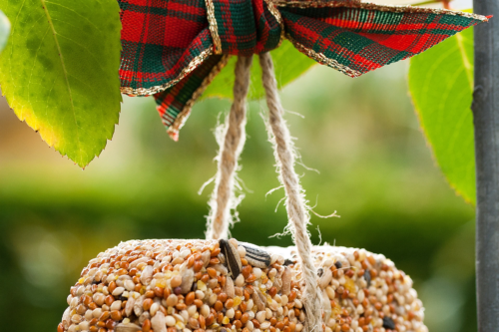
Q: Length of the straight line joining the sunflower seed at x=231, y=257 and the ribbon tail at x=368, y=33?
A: ~7.2 cm.
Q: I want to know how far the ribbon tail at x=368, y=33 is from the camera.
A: ~16.5 cm.
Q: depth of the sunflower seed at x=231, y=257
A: ~15.4 cm.
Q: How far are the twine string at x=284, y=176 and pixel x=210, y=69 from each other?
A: ~4.3 cm.
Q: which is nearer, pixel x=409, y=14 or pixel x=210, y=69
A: Pixel x=409, y=14.
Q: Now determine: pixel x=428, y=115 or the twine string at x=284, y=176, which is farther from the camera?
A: Pixel x=428, y=115.
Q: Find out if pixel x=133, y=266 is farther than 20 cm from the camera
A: No.
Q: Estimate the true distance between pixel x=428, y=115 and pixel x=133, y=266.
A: ~12.7 cm.
